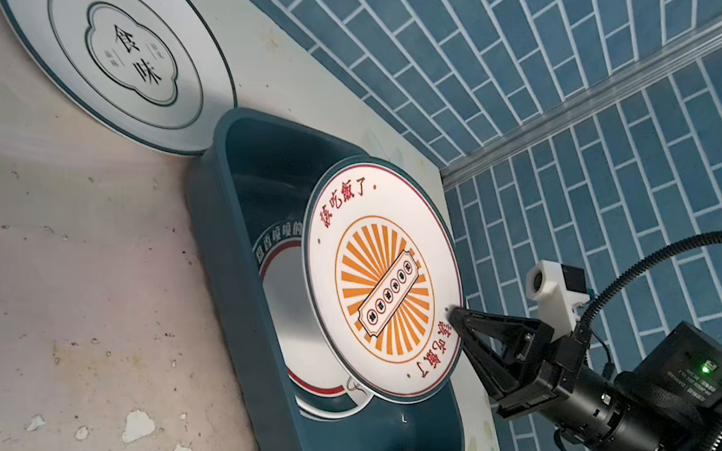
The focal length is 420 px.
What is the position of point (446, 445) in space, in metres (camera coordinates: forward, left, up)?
(0.440, -0.098, -0.236)

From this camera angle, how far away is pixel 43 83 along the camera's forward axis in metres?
0.315

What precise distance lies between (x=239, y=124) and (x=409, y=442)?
0.361 m

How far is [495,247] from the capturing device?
0.875 metres

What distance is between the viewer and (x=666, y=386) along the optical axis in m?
0.292

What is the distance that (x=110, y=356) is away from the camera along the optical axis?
26.4cm

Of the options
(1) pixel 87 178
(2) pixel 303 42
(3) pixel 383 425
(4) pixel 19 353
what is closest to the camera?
(4) pixel 19 353

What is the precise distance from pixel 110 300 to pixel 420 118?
2.130 ft

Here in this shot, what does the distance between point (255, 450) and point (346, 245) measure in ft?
0.562

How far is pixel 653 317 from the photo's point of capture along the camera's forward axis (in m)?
0.666

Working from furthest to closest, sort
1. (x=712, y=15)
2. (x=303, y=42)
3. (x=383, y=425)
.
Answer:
(x=712, y=15), (x=303, y=42), (x=383, y=425)

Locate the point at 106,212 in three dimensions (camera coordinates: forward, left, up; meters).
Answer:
(0.306, 0.178, 0.005)

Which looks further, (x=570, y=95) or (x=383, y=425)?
(x=570, y=95)

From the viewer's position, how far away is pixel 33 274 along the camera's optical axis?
0.254 meters

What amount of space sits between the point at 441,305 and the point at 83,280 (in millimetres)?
264

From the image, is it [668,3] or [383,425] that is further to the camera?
[668,3]

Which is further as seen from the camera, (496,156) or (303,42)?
(496,156)

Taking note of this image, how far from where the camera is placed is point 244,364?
310 mm

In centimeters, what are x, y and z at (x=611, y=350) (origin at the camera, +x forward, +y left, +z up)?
(68.6, -43.7, -20.5)

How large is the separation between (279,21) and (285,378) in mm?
491

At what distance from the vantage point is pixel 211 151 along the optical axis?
32.0cm

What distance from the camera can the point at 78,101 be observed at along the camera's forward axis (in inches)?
12.19

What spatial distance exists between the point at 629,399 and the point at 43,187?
44.4 centimetres
